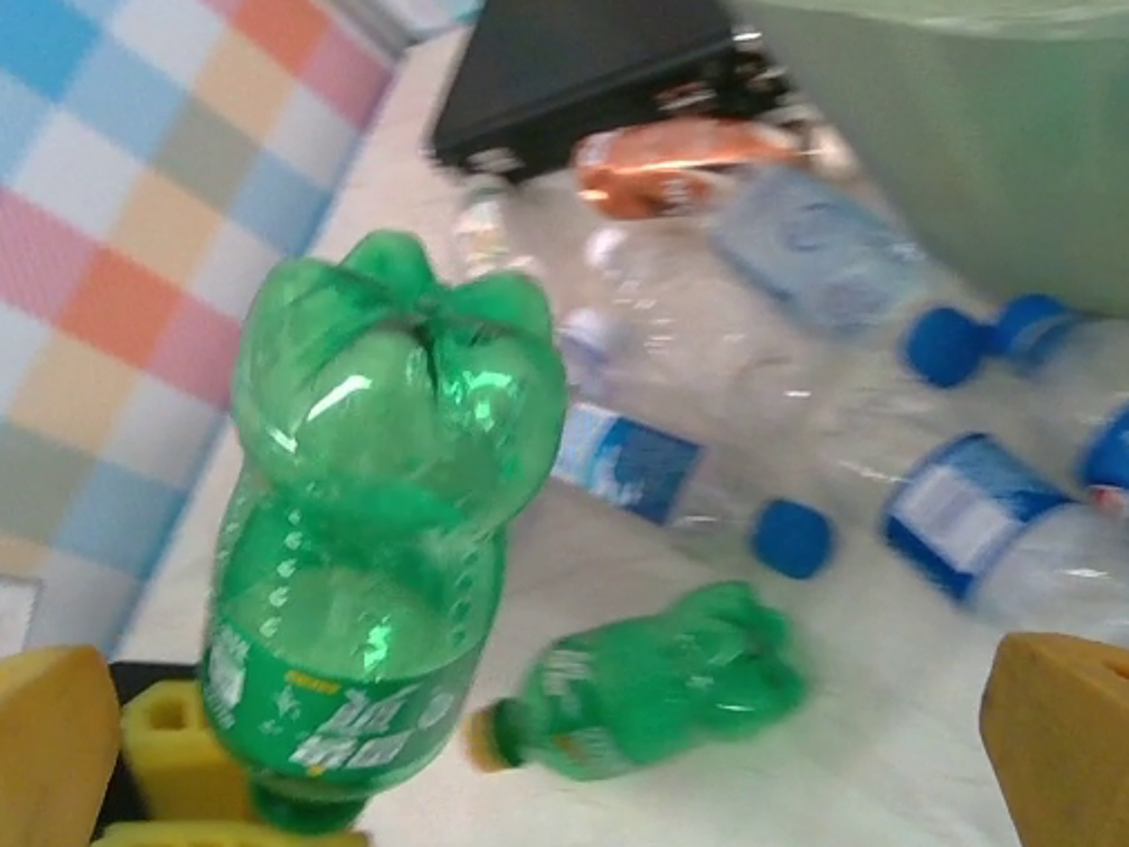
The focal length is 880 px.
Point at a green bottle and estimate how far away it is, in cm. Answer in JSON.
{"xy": [396, 401], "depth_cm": 14.2}
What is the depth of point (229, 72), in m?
0.880
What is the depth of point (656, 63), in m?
0.529
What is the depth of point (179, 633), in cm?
70.8
